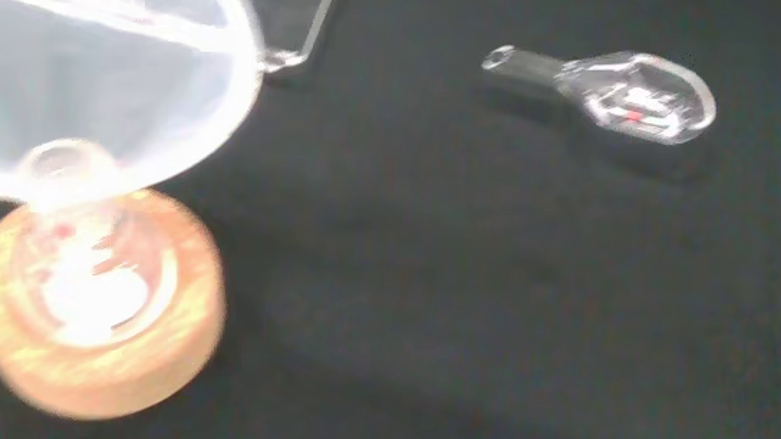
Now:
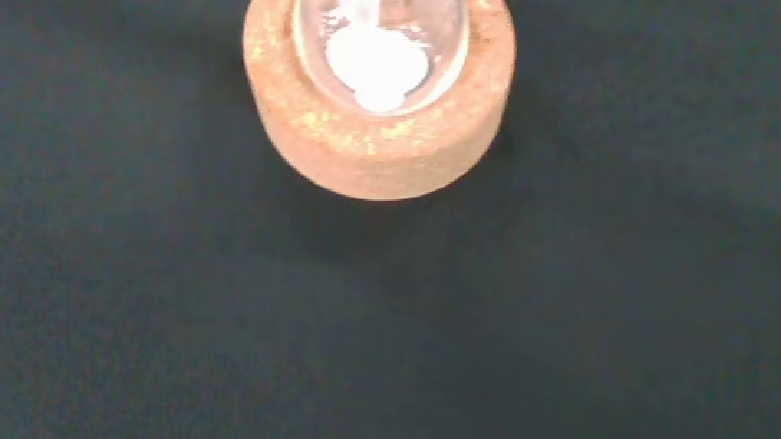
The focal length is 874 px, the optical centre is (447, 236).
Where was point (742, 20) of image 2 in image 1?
[430, 238]
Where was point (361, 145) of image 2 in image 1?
[71, 374]
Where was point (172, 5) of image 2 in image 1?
out of view
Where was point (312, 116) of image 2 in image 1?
[24, 353]
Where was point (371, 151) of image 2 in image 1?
[81, 379]
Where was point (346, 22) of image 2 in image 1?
[50, 273]
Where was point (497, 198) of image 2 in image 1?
[213, 407]
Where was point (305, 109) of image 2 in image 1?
[17, 347]
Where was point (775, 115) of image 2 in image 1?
[456, 316]
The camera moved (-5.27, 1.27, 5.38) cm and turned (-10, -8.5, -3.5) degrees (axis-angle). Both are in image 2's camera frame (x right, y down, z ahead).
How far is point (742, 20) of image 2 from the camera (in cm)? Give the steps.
Same point in image 1: (430, 238)
Lens distortion: small
With the camera's turn undone = (430, 238) rotated by (10, 8.5, 3.5) degrees = (566, 86)
Shift in x = 566 - 742 = -176 px
Pixels from centre = 566 - 447 = 119 px
Depth = (focal length * move right - pixels from centre * move ahead) / shift = (874 * (-5.27) - 119 * 5.38) / (-176) = (-4605.98 - 640.22) / (-176) = -5246.2 / (-176) = 29.8 cm
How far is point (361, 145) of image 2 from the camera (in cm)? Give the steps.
Same point in image 1: (71, 374)
Lens distortion: small
With the camera's turn undone = (71, 374) rotated by (10, 8.5, 3.5) degrees = (217, 199)
Shift in x = 217 - 361 = -144 px
Pixels from centre = 217 - 447 = -230 px
Depth = (focal length * move right - pixels from centre * move ahead) / shift = (874 * (-5.27) - (-230) * 5.38) / (-144) = (-4605.98 - (-1237.4)) / (-144) = -3368.58 / (-144) = 23.4 cm
